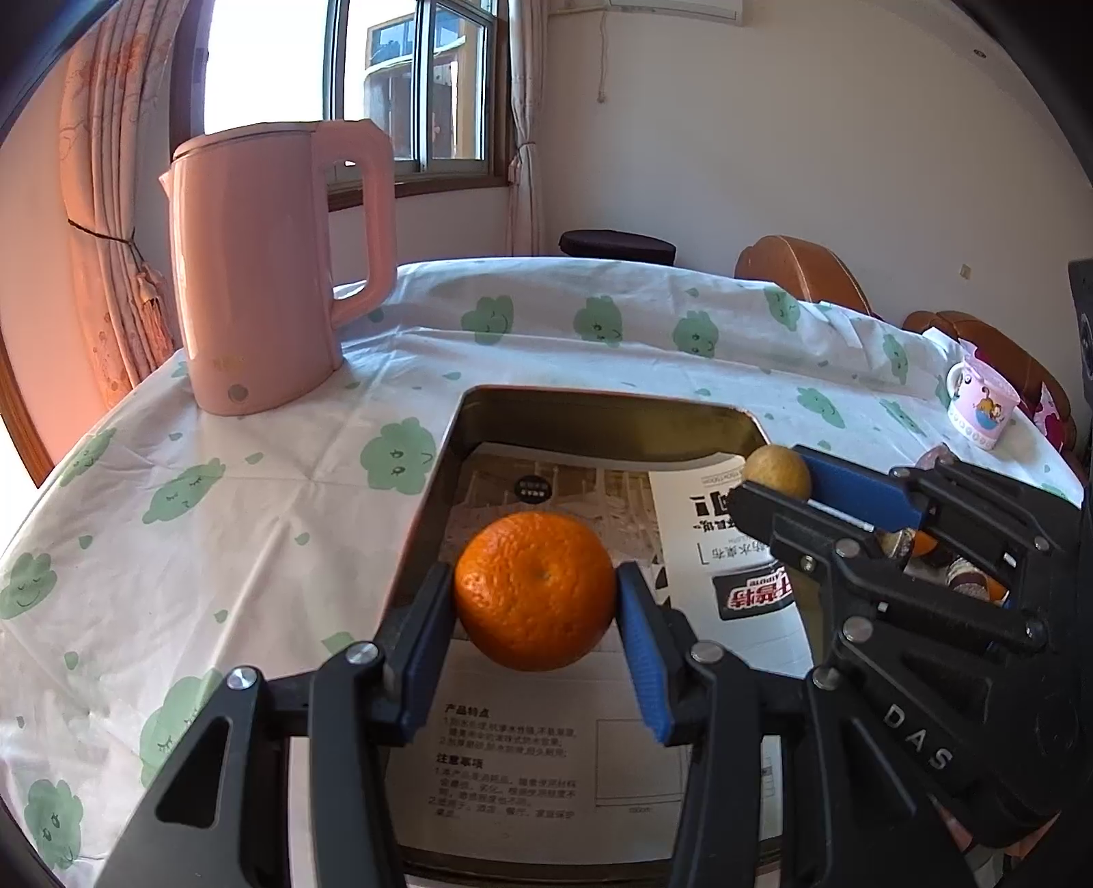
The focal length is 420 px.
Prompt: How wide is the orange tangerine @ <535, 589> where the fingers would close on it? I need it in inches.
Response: 1.7

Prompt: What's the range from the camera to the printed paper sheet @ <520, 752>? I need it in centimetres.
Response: 11.3

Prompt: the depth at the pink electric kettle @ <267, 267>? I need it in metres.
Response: 0.220

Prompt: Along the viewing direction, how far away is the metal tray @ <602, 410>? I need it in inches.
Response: 8.1

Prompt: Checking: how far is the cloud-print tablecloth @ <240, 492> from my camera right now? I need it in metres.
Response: 0.196

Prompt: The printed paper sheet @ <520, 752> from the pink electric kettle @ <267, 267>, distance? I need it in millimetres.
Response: 311

